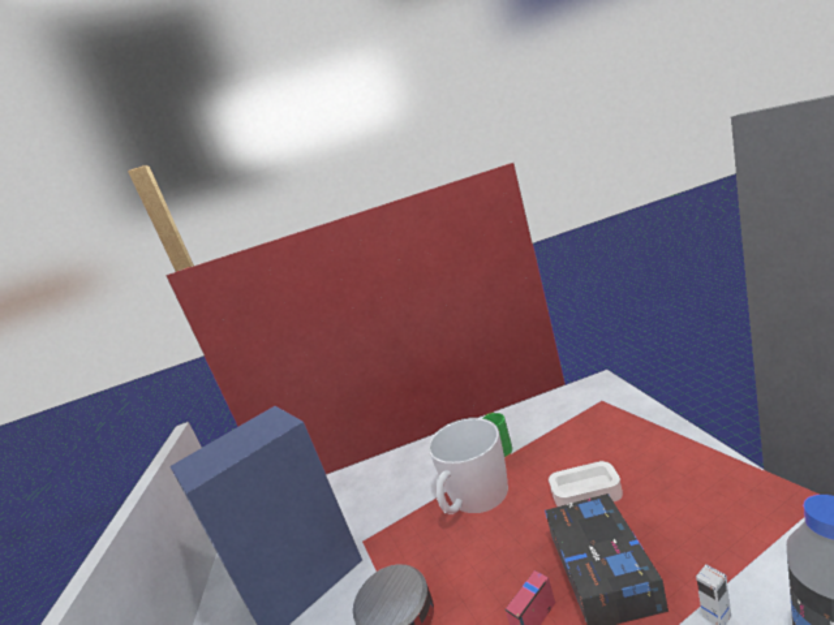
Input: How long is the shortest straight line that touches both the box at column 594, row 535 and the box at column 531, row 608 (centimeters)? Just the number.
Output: 2.1
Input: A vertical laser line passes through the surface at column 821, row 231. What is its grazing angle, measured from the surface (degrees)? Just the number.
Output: 0
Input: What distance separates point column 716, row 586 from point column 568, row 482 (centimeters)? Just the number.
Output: 22.6
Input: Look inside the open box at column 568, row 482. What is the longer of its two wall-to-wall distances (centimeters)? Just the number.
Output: 6.6
